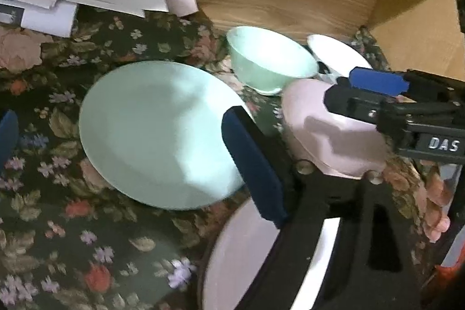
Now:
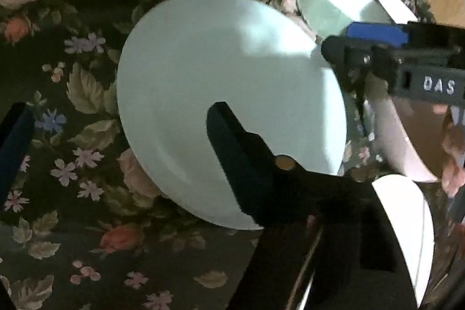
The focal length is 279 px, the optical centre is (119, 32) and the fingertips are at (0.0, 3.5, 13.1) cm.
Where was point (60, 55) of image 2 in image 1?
[46, 103]
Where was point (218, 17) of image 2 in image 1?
[154, 78]
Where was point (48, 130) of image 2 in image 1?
[37, 145]
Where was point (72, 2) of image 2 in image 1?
[53, 70]
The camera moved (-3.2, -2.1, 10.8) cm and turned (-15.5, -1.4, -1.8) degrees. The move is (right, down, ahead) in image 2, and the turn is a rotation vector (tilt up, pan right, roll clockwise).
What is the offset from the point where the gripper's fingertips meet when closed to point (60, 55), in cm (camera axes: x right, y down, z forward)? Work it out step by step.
Match in image 1: (46, 103)
Lens distortion: too large to triangulate
Estimated depth ≈ 18.3 cm
Right of the camera = (x - centre x) * depth / focal length = (60 - 119) * 18.3 / 279 = -3.9 cm
Down from the camera = (y - centre y) * depth / focal length = (55 - 32) * 18.3 / 279 = 1.5 cm
Offset = (right, down, depth) - fingertips = (-3.9, 1.5, 18.3) - (0.0, 3.5, 13.1) = (-3.9, -2.0, 5.2) cm
Between the fingers? no
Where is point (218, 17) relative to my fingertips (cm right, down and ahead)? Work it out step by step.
Match in image 1: (154, 78)
Lens distortion: small
With the camera's turn undone = (154, 78) rotated by (15.5, 1.4, 1.8) degrees = (160, 3)
Disparity in x = 160 - 218 = -58 px
Pixels from centre = 160 - 119 = 41 px
Depth = (focal length * move right - pixels from centre * move ahead) / disparity = (279 * (-3.2) - 41 * 10.8) / (-58) = (-892.8 - 442.8) / (-58) = -1335.6 / (-58) = 23.0 cm
Right of the camera ≈ 8.5 cm
Down from the camera ≈ -1.3 cm
Offset = (right, down, depth) - fingertips = (8.5, -1.3, 23.0) - (0.0, 3.5, 13.1) = (8.5, -4.8, 9.9) cm
Between the fingers? no
